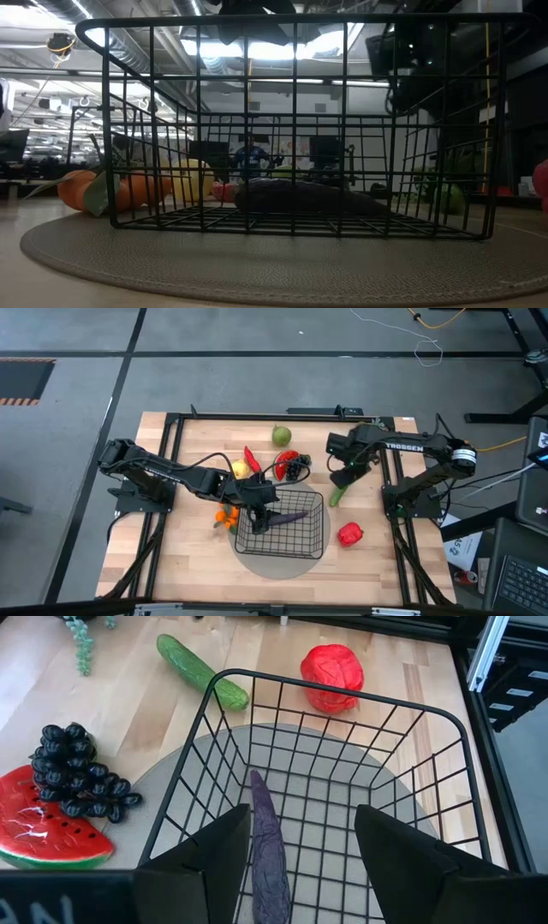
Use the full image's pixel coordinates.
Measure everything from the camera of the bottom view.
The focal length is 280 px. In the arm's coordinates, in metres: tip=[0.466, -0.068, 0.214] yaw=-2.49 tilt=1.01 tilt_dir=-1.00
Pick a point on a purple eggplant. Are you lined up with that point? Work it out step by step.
Purple eggplant: pixel (267, 847)
Spot straight below the gripper: (263, 912)
Error right in the picture ≈ 0.000 m
Error up in the picture ≈ 0.055 m
Picture right, in the arm's axes = (cos(yaw), sin(yaw)) = (cos(-2.49), sin(-2.49)) = (-0.795, -0.606)
Picture up, in the arm's axes = (-sin(yaw), cos(yaw)) = (0.606, -0.795)
Move = error right × picture right + error up × picture up = 0.000 × (-0.795, -0.606) + 0.055 × (0.606, -0.795) = (0.033, -0.044) m
New position = tip + move = (0.466, -0.068) + (0.033, -0.044) = (0.499, -0.112) m
Distance to move = √(0.033² + (-0.044)²) = 0.055 m
Lined up (within 0.02 m)? 0.055 ≥ 0.02, so no
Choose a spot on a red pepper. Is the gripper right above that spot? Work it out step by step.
Red pepper: pixel (332, 675)
Spot straight below the gripper: (263, 912)
Error right in the picture ≈ 0.071 m
Error up in the picture ≈ 0.259 m
Picture right, in the arm's axes = (cos(yaw), sin(yaw)) = (cos(-2.49), sin(-2.49)) = (-0.795, -0.606)
Picture up, in the arm's axes = (-sin(yaw), cos(yaw)) = (0.606, -0.795)
Move = error right × picture right + error up × picture up = 0.071 × (-0.795, -0.606) + 0.259 × (0.606, -0.795) = (0.101, -0.249) m
New position = tip + move = (0.466, -0.068) + (0.101, -0.249) = (0.567, -0.317) m
Distance to move = √(0.101² + (-0.249)²) = 0.269 m
Lined up (within 0.02 m)? 0.269 ≥ 0.02, so no
